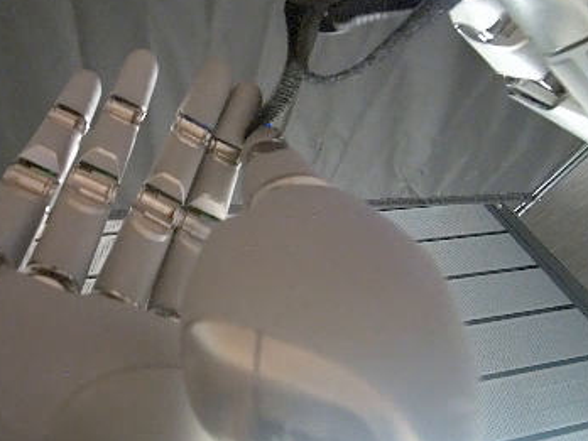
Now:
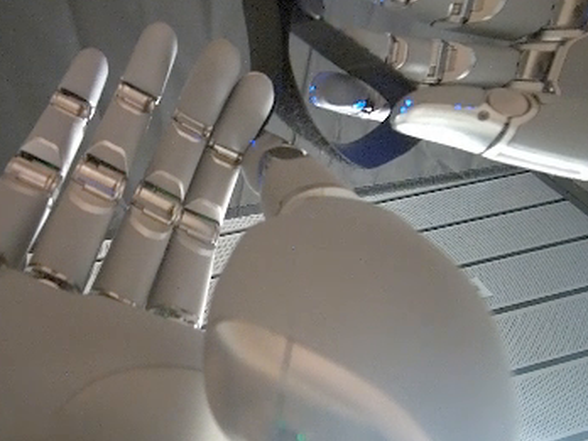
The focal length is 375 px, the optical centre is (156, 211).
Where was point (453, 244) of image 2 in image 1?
hidden
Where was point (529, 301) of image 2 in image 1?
[465, 322]
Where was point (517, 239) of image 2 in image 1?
[462, 263]
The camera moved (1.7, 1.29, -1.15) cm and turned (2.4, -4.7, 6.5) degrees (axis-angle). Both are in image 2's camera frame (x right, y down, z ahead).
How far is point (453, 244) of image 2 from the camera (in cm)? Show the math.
Match in image 1: hidden, so can't triangulate
Estimated depth ≈ 161.0 cm
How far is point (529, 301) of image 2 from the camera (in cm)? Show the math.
Match in image 1: (465, 322)
Lens distortion: small, but non-square pixels can throw off triangulation
Estimated depth ≈ 144.8 cm
